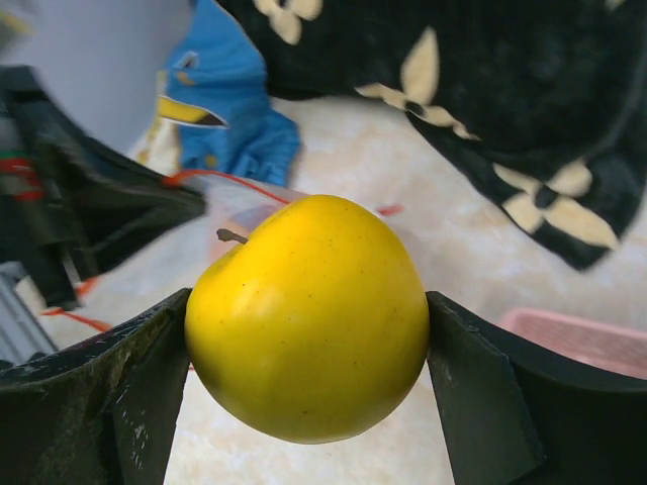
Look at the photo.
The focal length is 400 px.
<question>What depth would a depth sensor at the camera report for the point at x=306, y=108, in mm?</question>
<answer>581mm</answer>
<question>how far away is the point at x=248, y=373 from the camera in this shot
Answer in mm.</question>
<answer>105mm</answer>
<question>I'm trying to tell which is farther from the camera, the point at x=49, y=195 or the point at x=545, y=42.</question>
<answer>the point at x=545, y=42</answer>
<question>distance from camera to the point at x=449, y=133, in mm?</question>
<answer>461mm</answer>
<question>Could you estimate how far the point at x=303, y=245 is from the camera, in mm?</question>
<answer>112mm</answer>
